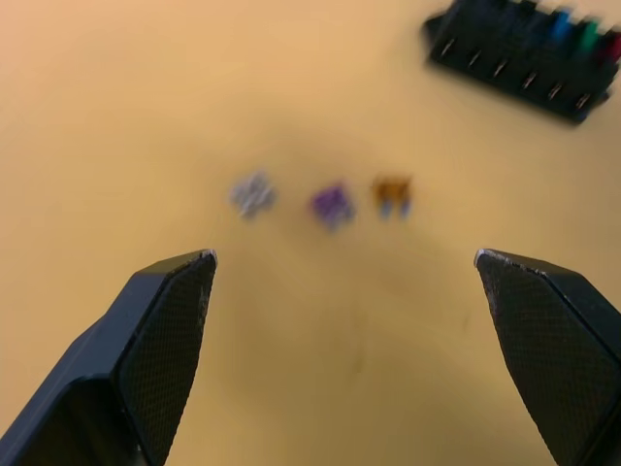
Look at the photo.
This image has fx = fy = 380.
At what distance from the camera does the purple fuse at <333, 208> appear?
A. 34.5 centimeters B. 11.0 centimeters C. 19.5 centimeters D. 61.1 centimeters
C
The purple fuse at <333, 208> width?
1.8 centimeters
